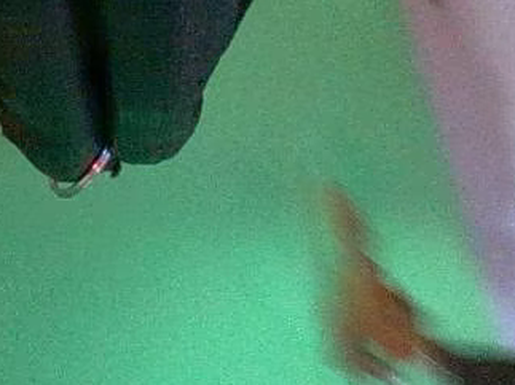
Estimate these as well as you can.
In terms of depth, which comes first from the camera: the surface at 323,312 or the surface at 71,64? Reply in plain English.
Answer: The closer one is the surface at 71,64.
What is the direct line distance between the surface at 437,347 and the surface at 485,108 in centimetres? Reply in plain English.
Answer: Around 15.3 centimeters.
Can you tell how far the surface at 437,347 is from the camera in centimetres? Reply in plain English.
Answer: Roughly 19.9 centimeters from the viewpoint.
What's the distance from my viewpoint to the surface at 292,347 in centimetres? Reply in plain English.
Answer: The depth is 15.6 centimeters.
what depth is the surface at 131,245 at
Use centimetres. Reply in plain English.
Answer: Roughly 13.0 centimeters from the viewpoint.
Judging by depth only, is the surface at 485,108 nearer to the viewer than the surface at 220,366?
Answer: no
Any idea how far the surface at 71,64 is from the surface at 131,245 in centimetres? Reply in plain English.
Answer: The distance is about 6.6 centimeters.
